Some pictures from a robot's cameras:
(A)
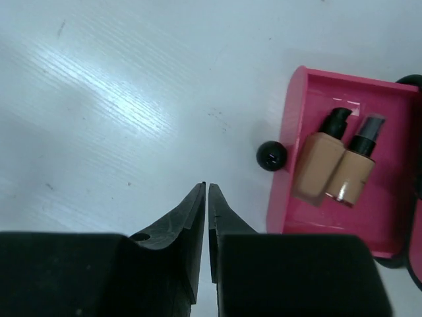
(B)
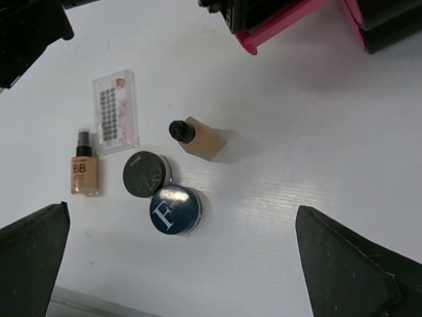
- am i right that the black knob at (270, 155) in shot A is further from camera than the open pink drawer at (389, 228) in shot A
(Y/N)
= N.
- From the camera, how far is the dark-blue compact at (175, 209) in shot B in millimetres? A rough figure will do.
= 499
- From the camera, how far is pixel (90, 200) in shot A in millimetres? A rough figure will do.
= 261
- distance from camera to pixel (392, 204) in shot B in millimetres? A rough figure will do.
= 424
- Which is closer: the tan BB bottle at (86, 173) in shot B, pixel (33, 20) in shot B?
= pixel (33, 20) in shot B
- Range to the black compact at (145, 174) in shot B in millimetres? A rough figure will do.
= 523
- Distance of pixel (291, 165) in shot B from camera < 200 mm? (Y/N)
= N.
